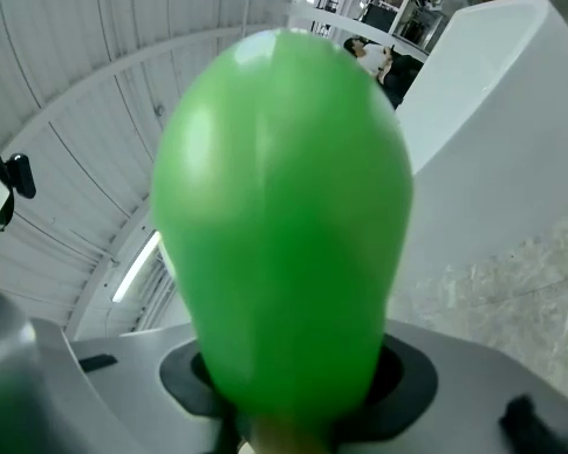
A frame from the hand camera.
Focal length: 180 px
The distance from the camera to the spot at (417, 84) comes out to 0.60 m.
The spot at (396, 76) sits 1.63 m from the camera.
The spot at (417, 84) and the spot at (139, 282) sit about 4.27 m from each other.
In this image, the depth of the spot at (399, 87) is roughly 1.75 m.
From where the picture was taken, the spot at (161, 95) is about 1.61 m away.
